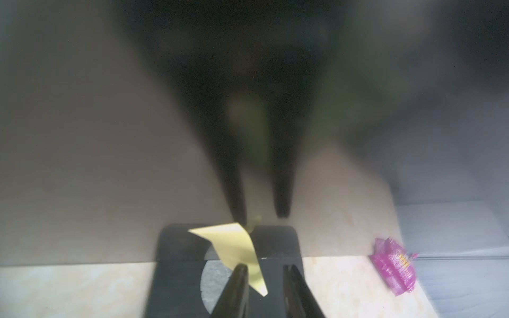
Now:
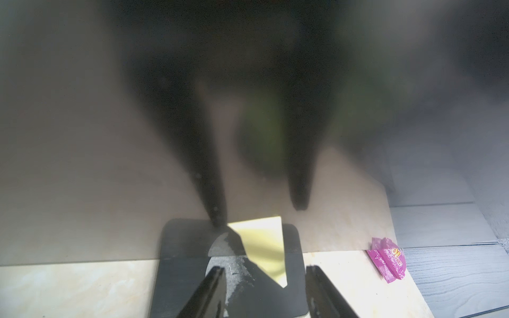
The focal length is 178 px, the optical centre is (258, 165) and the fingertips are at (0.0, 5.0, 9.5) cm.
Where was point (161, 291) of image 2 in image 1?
[158, 290]
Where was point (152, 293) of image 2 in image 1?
[149, 293]
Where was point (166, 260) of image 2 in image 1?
[163, 263]
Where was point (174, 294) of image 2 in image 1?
[170, 293]
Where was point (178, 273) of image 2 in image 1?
[175, 274]
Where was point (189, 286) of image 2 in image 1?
[186, 287]
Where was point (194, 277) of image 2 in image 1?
[191, 279]
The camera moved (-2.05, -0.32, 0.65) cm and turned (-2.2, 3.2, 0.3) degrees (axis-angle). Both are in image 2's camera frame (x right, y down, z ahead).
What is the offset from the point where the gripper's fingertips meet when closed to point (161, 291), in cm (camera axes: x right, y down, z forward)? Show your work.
Same point in image 1: (158, 290)
Lens distortion: small
Corrected for the turn = (158, 290) rotated by (2.2, -3.2, -0.3) degrees = (148, 285)
Parallax in x = 148 - 161 = -13 px
Pixels from centre = 148 - 258 = -110 px
Depth = (focal length * move right - pixels from centre * move ahead) / parallax = (178 * (-2.05) - (-110) * 0.65) / (-13) = (-364.9 - (-71.5)) / (-13) = -293.4 / (-13) = 22.6 cm
Right of the camera ≈ -12.4 cm
Down from the camera ≈ 15.0 cm
From the fingertips = (right, down, depth) - fingertips = (-12.4, 15.0, 22.6) - (0.0, 5.0, 9.5) = (-12.4, 10.0, 13.1) cm
If I closed now, would that point be between the fingertips? no
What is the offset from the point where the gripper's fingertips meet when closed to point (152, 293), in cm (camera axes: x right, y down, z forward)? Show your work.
Same point in image 1: (149, 293)
Lens distortion: small
Corrected for the turn = (149, 293) rotated by (2.2, -3.2, -0.3) degrees = (139, 288)
Parallax in x = 139 - 152 = -13 px
Pixels from centre = 139 - 258 = -119 px
Depth = (focal length * move right - pixels from centre * move ahead) / parallax = (178 * (-2.05) - (-119) * 0.65) / (-13) = (-364.9 - (-77.35)) / (-13) = -287.55 / (-13) = 22.1 cm
Right of the camera ≈ -13.2 cm
Down from the camera ≈ 14.9 cm
From the fingertips = (right, down, depth) - fingertips = (-13.2, 14.9, 22.1) - (0.0, 5.0, 9.5) = (-13.2, 9.9, 12.6) cm
If I closed now, would that point be between the fingertips? no
